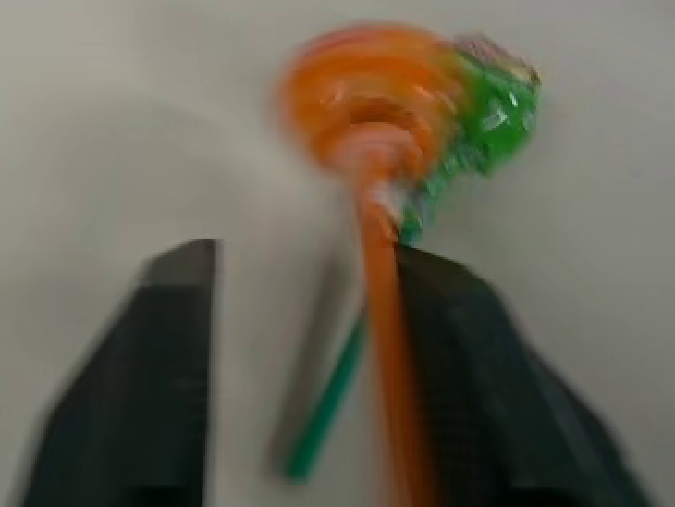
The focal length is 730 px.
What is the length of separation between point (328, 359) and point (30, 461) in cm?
6.4

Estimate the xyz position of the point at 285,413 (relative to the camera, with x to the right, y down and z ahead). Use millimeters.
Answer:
(-8, 24, 113)

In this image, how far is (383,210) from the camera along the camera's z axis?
11.3 centimetres

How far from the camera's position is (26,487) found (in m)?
0.062

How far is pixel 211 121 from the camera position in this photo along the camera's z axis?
5.26 inches

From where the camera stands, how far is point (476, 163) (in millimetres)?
140

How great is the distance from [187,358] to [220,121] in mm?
71

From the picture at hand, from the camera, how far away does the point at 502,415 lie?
0.067m

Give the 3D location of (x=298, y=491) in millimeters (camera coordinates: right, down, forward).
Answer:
(-6, 33, 104)

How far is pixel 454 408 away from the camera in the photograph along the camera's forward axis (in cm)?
7.3

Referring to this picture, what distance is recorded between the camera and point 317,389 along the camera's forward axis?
0.118 m

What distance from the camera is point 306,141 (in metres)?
0.122

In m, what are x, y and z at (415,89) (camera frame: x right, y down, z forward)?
(0.012, -0.027, 0.120)

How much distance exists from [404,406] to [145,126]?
7.2 cm

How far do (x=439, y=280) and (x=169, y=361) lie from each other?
0.032 m

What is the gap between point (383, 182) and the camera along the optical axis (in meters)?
0.117

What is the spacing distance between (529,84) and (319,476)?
0.080 m
